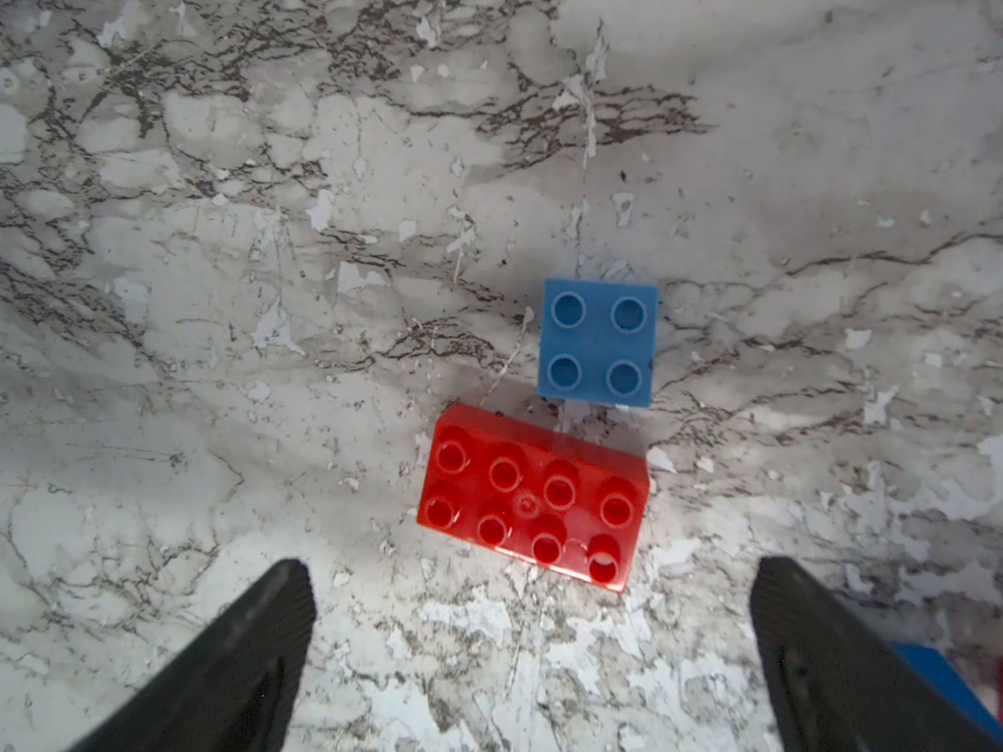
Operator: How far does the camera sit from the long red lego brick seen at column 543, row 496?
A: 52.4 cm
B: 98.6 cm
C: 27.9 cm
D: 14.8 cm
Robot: D: 14.8 cm
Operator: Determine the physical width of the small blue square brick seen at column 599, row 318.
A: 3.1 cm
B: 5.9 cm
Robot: A: 3.1 cm
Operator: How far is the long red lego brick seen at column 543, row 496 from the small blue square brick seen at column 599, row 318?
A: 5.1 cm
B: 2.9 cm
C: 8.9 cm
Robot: A: 5.1 cm
